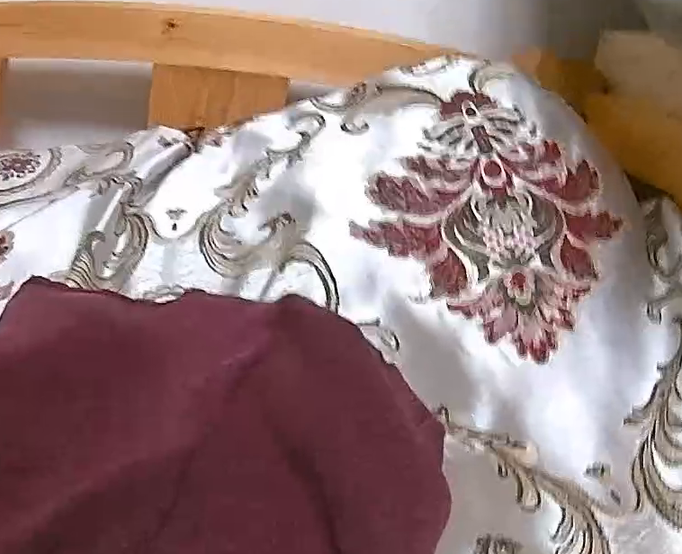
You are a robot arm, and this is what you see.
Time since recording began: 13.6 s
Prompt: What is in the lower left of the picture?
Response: It is a piece of plain dark maroon cloth.

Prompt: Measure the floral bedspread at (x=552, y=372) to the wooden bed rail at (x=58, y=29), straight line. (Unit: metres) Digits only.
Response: 0.499

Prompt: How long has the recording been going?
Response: The recording has been going for 13.6 seconds.

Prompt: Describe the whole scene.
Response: A shiny white fabric with red floral motifs and beige scrolls is spread out, with a maroon cloth lying in front of it. Behind it is a light wooden frame, with a pale wall beyond.

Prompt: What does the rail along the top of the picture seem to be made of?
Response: Light-coloured wood

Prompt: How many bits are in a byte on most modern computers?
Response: Eight bits

